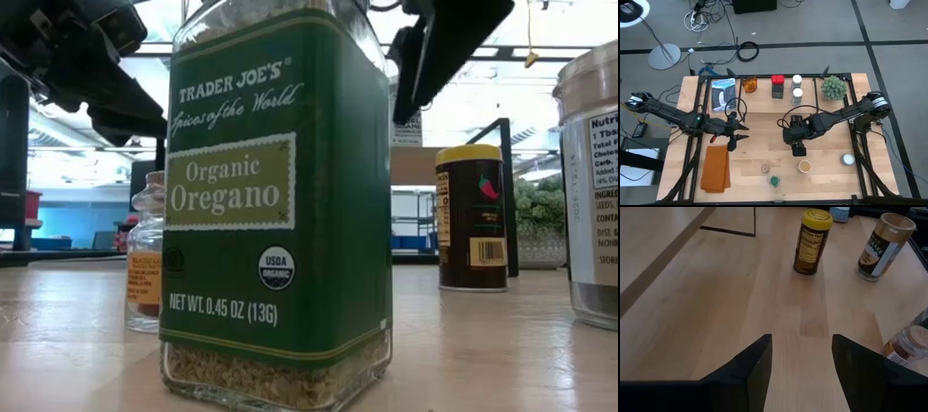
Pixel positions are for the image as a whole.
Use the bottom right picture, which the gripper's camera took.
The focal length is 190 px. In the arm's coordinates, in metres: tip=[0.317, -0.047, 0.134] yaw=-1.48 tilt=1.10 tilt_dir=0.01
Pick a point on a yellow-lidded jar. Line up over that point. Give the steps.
Yellow-lidded jar: pixel (810, 242)
Where the gripper would land: (778, 410)
Offset right in the image ≈ 0.038 m
Offset up in the image ≈ 0.230 m
Image right, in the arm's axes = (cos(yaw), sin(yaw)) = (cos(-1.48), sin(-1.48)) = (0.091, -0.996)
Image up, in the arm's axes = (-sin(yaw), cos(yaw)) = (0.996, 0.091)
Move = offset right × image right + offset up × image up = 0.038 × (0.091, -0.996) + 0.230 × (0.996, 0.091) = (0.233, -0.017) m
Goal = tip + move = (0.317, -0.047) + (0.233, -0.017) = (0.550, -0.064) m
Length of the move = √(0.233² + (-0.017)²) = 0.234 m
Lined up before moving (within 0.02 m)? 0.234 ≥ 0.02, so no
